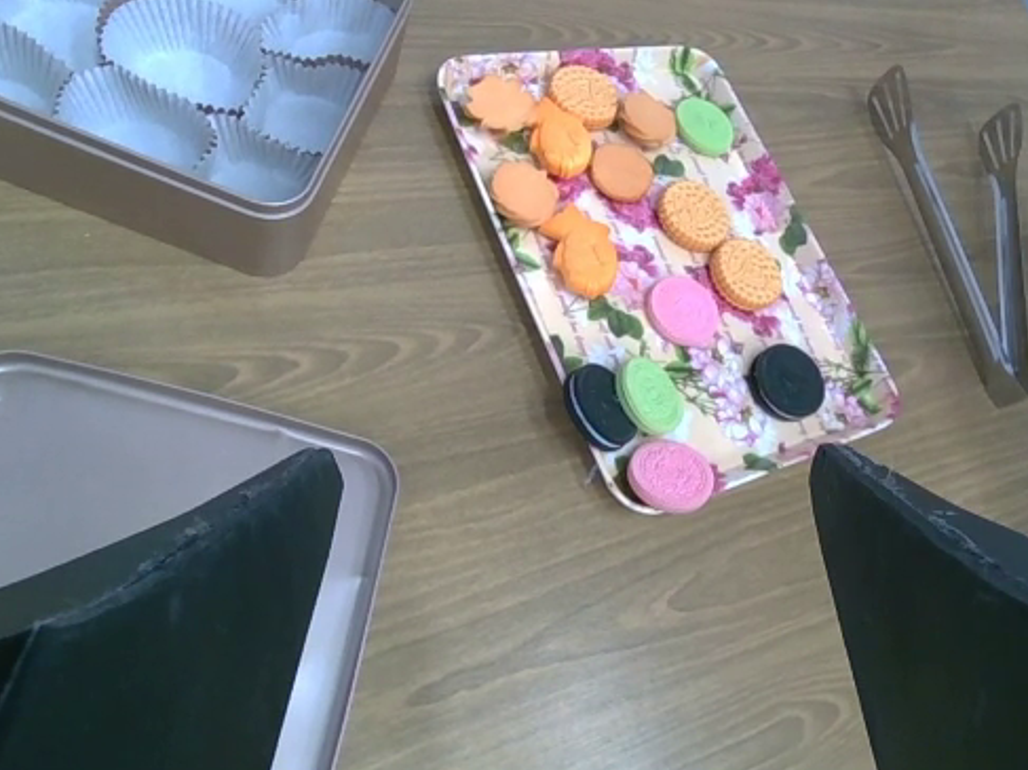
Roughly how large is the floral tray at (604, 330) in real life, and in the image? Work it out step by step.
Physical size ≈ 29.9 cm
Opposite edges: (546, 50), (775, 468)
Apparent size = sqrt((775 - 546)^2 + (468 - 50)^2) = 477 px
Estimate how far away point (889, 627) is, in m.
0.12
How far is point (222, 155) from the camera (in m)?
0.41
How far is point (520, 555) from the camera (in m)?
0.40
